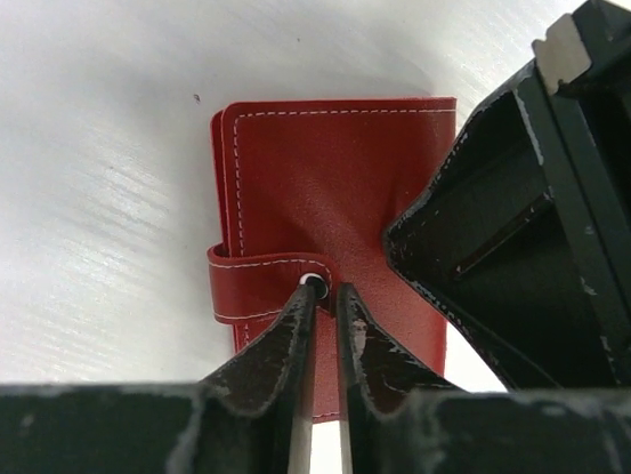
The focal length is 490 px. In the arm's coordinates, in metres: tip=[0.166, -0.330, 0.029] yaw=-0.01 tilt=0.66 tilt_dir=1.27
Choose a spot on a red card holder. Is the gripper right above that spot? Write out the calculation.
Red card holder: pixel (325, 162)
Going straight down, the gripper lands at: (311, 267)
Error right in the image ≈ 0.002 m
Error up in the image ≈ 0.038 m
Image right, in the arm's axes = (cos(yaw), sin(yaw)) = (cos(-0.01), sin(-0.01)) = (1.000, -0.010)
Image up, in the arm's axes = (-sin(yaw), cos(yaw)) = (0.010, 1.000)
Move = error right × image right + error up × image up = 0.002 × (1.000, -0.010) + 0.038 × (0.010, 1.000) = (0.002, 0.038) m
Target = tip + move = (0.166, -0.330) + (0.002, 0.038) = (0.168, -0.292) m
Length of the move = √(0.002² + 0.038²) = 0.038 m
Lined up (within 0.02 m)? 0.038 ≥ 0.02, so no
